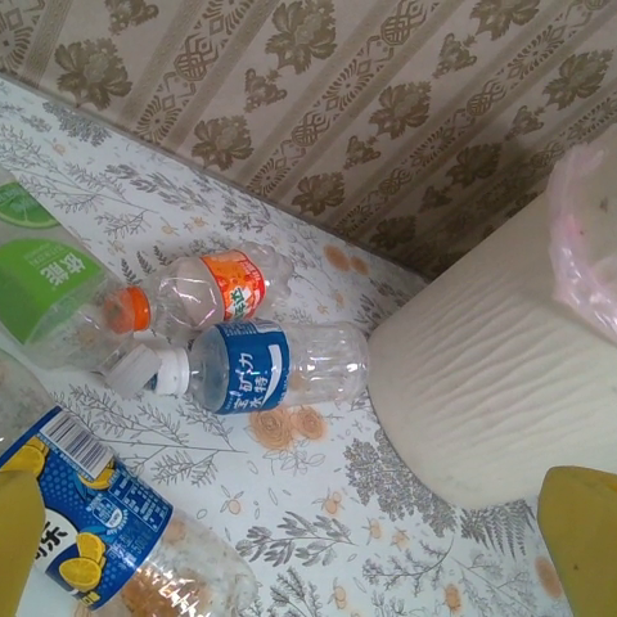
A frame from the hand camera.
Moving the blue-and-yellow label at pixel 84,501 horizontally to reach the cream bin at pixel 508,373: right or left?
right
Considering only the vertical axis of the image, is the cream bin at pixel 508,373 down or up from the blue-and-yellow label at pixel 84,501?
up
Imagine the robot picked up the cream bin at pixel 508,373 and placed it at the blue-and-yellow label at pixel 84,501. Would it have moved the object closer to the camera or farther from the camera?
closer
